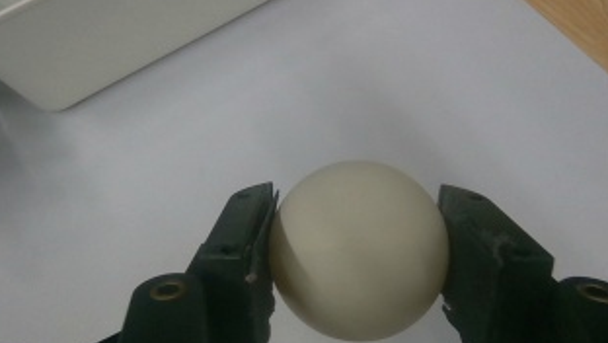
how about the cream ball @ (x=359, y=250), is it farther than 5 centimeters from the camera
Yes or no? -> Yes.
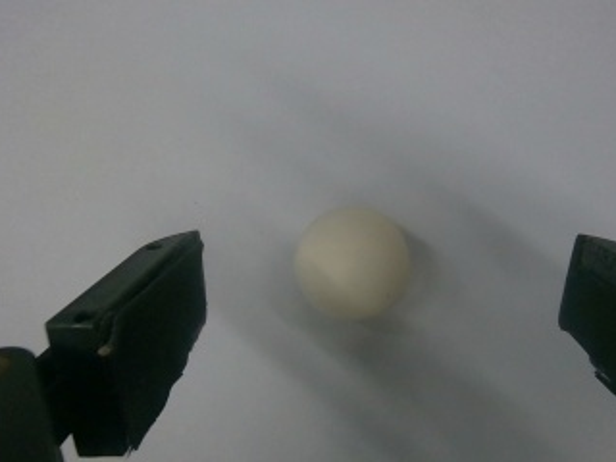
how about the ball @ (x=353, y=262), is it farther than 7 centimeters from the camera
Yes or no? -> Yes.
